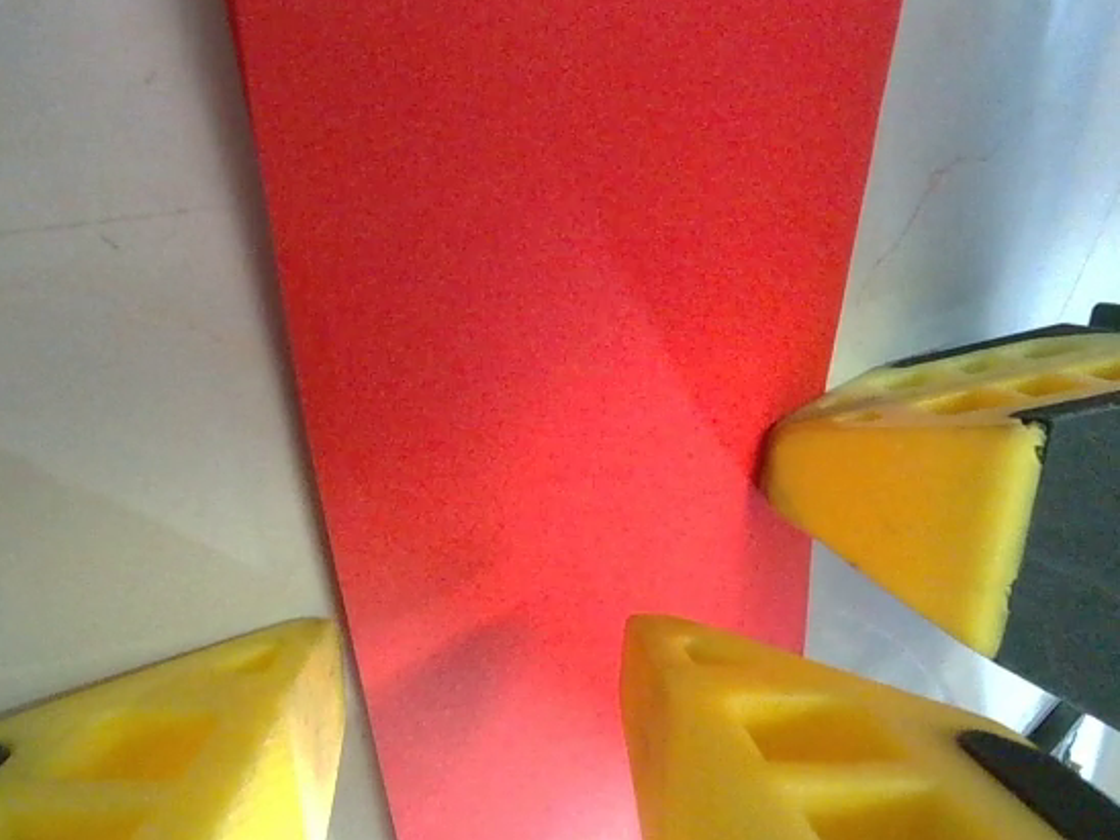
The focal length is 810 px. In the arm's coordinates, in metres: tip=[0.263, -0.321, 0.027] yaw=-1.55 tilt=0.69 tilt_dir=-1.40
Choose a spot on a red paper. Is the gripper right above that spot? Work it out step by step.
Red paper: at (563, 103)
Where the gripper would land: (428, 612)
Offset right in the image ≈ 0.019 m
Offset up in the image ≈ 0.061 m
Image right, in the arm's axes = (cos(yaw), sin(yaw)) = (cos(-1.55), sin(-1.55)) = (0.021, -1.000)
Image up, in the arm's axes = (-sin(yaw), cos(yaw)) = (1.000, 0.021)
Move = offset right * image right + offset up * image up = 0.019 * (0.021, -1.000) + 0.061 * (1.000, 0.021) = (0.061, -0.018) m
New position = tip + move = (0.263, -0.321) + (0.061, -0.018) = (0.324, -0.339) m
Length of the move = sqrt(0.061^2 + (-0.018)^2) = 0.064 m
Lined up (within 0.02 m)? 0.064 >= 0.02, so no
